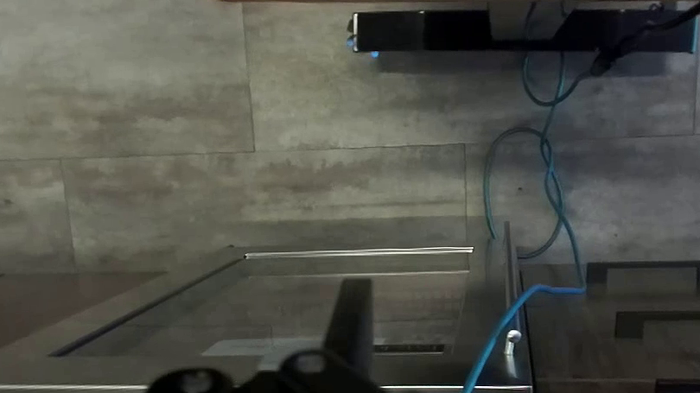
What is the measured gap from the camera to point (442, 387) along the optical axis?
0.544 metres

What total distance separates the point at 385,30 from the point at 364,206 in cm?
38.0

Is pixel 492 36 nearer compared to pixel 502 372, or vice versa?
pixel 502 372

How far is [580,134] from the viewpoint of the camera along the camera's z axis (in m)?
1.273

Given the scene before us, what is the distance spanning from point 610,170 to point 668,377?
703 millimetres

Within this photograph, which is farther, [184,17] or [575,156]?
[184,17]

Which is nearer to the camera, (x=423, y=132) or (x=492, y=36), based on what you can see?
(x=492, y=36)

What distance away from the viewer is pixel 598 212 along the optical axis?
1.286 m

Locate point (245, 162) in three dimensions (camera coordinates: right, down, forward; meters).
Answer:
(-0.227, -0.072, 1.435)

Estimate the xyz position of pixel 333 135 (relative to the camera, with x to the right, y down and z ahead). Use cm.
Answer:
(-3.3, -13.0, 137.8)

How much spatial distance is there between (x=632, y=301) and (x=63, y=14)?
1312mm

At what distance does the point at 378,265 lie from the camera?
1.118m

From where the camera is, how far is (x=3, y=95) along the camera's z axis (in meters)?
1.549

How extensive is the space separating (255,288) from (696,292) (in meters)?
0.723

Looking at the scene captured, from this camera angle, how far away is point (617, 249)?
4.219 feet

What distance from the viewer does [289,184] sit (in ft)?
4.652

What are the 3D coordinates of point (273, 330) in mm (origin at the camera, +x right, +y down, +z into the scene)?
(-96, 170, 808)

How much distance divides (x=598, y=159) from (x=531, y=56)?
25.1cm

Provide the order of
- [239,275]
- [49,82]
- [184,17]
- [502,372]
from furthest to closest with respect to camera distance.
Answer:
[49,82] > [184,17] > [239,275] > [502,372]

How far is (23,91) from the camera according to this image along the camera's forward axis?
1.535 meters

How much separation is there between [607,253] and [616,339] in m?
0.552

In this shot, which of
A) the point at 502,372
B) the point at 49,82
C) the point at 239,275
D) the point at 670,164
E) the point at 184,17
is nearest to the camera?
the point at 502,372

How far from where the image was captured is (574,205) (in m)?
1.295
